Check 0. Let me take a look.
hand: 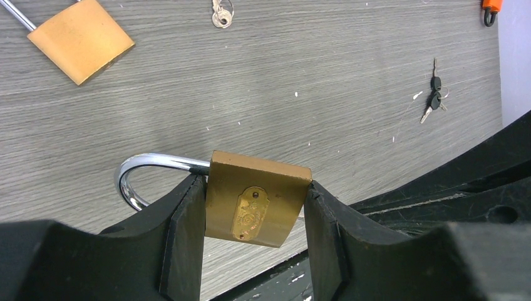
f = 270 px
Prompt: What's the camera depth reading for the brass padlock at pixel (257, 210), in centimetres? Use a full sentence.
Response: The distance from the camera to the brass padlock at pixel (257, 210) is 14.2 cm.

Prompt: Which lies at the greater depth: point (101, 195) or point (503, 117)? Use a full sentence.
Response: Of point (101, 195) and point (503, 117), the more distant from the viewpoint is point (503, 117).

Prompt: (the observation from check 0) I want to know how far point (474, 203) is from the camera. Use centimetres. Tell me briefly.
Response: Point (474, 203) appears at a camera distance of 11.9 cm.

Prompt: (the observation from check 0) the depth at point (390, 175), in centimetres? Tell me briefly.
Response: Measured from the camera, point (390, 175) is 40.9 cm away.

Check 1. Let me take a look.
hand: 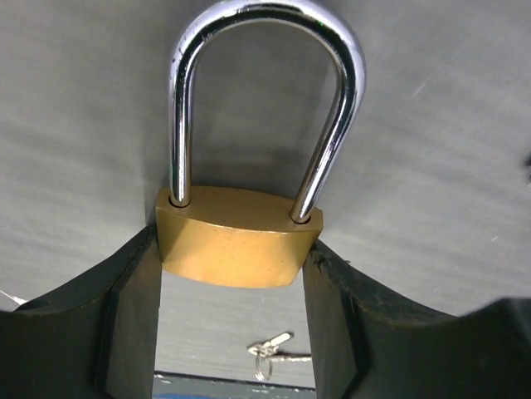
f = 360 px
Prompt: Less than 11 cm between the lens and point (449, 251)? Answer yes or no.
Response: No

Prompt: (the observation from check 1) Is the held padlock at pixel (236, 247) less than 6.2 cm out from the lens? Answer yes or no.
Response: No

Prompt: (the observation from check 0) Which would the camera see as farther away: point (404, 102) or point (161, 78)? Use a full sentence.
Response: As for point (404, 102) and point (161, 78), the farther away is point (404, 102).

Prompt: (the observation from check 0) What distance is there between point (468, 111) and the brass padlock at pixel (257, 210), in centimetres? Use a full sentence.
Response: From point (468, 111) to the brass padlock at pixel (257, 210) it is 54.3 cm.

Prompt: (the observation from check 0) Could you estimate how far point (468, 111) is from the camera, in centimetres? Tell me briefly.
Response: The picture puts point (468, 111) at a depth of 50.6 cm.

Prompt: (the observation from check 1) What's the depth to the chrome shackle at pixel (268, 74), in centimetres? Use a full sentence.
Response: The z-distance from the camera to the chrome shackle at pixel (268, 74) is 9.6 cm.

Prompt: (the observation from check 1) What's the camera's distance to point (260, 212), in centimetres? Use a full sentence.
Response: From where the picture was taken, point (260, 212) is about 12.4 cm away.

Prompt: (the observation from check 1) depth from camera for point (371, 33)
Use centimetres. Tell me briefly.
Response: The distance from the camera to point (371, 33) is 8.9 cm.

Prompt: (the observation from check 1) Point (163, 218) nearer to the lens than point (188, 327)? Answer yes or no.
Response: Yes

